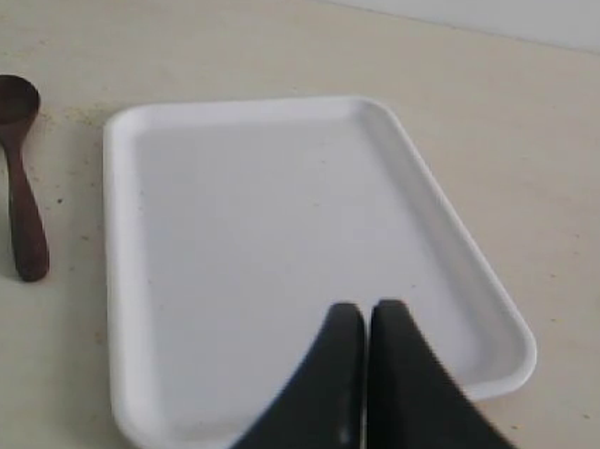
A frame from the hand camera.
forward end effector travel left to the tray at pixel (257,212)	27.7 centimetres
the spoon at pixel (3,99) L/R of the fingertips	left
depth at the spoon at pixel (3,99)	45.0 centimetres
the tray at pixel (257,212) left/right of gripper	left
